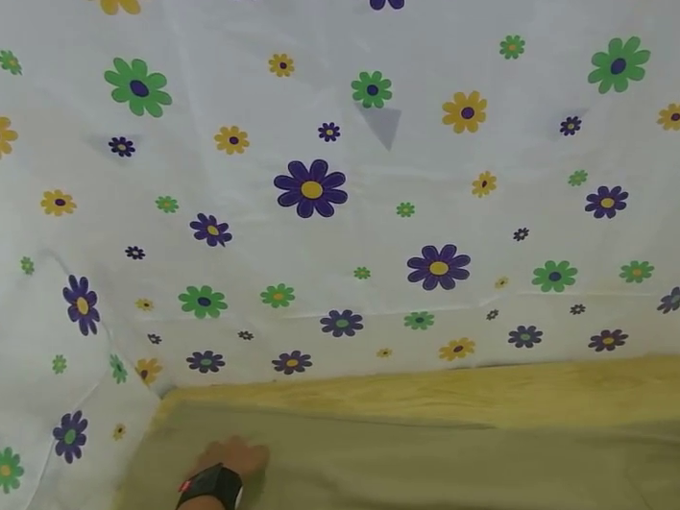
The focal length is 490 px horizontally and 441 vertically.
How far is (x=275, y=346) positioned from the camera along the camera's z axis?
887 mm

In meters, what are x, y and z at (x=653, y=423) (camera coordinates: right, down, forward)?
(0.496, 0.297, 0.706)

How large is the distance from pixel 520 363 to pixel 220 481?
58.9 centimetres

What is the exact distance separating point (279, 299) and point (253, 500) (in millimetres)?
326

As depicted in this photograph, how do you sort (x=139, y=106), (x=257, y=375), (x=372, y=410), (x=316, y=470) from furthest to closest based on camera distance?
(x=257, y=375)
(x=372, y=410)
(x=316, y=470)
(x=139, y=106)

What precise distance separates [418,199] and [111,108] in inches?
15.77

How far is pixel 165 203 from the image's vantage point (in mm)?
725

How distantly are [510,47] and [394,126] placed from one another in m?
0.173

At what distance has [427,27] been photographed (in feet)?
1.851

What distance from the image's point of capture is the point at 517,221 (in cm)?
71.8

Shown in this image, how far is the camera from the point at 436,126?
0.625 meters

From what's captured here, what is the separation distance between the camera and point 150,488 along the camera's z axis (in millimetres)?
760

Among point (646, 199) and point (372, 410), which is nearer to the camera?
point (646, 199)

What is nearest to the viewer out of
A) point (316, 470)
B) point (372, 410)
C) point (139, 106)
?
point (139, 106)

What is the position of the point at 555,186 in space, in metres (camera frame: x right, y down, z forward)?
(0.314, -0.112, 0.682)

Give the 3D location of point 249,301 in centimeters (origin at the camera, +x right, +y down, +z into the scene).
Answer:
(-14.3, 8.5, 82.4)

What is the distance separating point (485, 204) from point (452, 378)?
396mm

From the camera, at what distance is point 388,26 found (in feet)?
1.859

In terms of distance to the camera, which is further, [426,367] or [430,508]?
[426,367]

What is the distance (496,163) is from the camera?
65.8cm

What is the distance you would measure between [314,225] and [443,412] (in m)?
0.420

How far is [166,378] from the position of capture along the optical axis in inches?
38.20

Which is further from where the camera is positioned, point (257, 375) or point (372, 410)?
point (257, 375)
